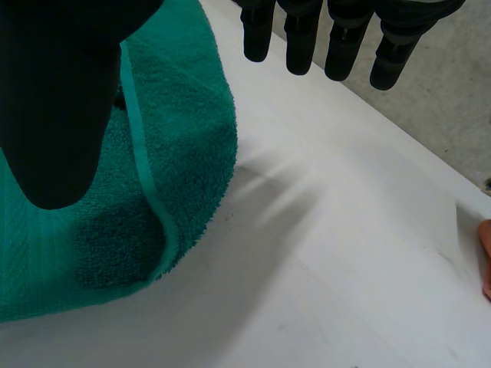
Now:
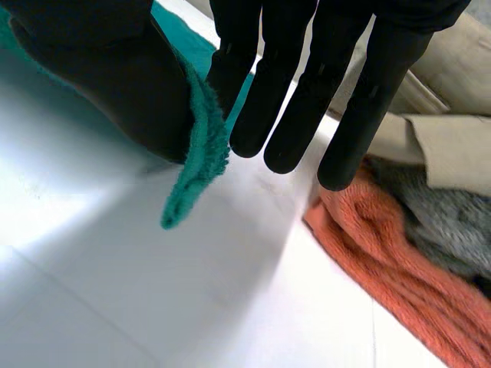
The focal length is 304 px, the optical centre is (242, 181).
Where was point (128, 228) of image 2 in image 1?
[385, 291]
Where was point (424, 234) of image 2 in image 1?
out of view
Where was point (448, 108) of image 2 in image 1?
out of view
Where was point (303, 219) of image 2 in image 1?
[484, 292]
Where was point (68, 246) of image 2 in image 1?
[363, 302]
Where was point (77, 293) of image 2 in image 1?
[382, 337]
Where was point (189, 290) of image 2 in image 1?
[435, 346]
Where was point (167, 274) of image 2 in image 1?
[419, 330]
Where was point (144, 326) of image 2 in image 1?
out of view
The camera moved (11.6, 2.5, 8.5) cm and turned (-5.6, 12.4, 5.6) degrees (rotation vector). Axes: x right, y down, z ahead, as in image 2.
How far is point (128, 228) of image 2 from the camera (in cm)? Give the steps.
Same point in image 1: (385, 291)
Lens distortion: small
Corrected for the turn = (385, 291) rotated by (5.6, -12.4, -5.6) degrees = (316, 242)
Disparity in x = 316 − 128 = 188 px
Pixels from centre = 316 − 242 = 74 px
Depth = (focal length × move right − pixels from centre × move ahead) ÷ disparity = (304 × 11.6 − 74 × 8.5) ÷ 188 = (3526.4 − 629) ÷ 188 = 2897.4 ÷ 188 = 15.4 cm
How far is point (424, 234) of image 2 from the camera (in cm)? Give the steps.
Same point in image 1: out of view, so can't triangulate
Depth ≈ 18.3 cm
